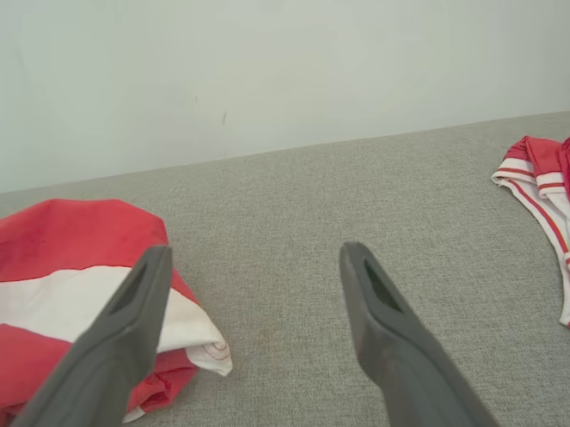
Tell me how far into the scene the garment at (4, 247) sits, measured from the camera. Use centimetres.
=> Roughly 25.2 centimetres.
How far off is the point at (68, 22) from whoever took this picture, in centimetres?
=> Roughly 57.0 centimetres.
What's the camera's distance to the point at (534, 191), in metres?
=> Roughly 0.303 metres.
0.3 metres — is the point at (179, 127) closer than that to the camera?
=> No.
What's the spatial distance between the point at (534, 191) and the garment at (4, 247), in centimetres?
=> Roughly 35.7 centimetres.
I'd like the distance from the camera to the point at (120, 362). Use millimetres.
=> Roughly 77 millimetres.
